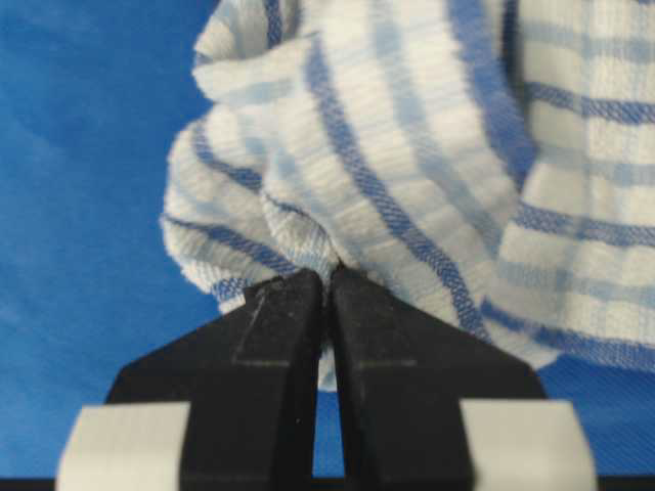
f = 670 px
depth to the surface at (x=158, y=40) = 19.2 centimeters.
estimated depth of the surface at (x=44, y=389) = 18.3 centimeters.
the surface at (x=624, y=467) depth (from camera) = 17.6 centimeters.
depth of the surface at (x=635, y=422) = 17.6 centimeters.
depth reading for the surface at (x=208, y=305) = 18.4 centimeters.
depth to the surface at (x=62, y=418) = 18.2 centimeters.
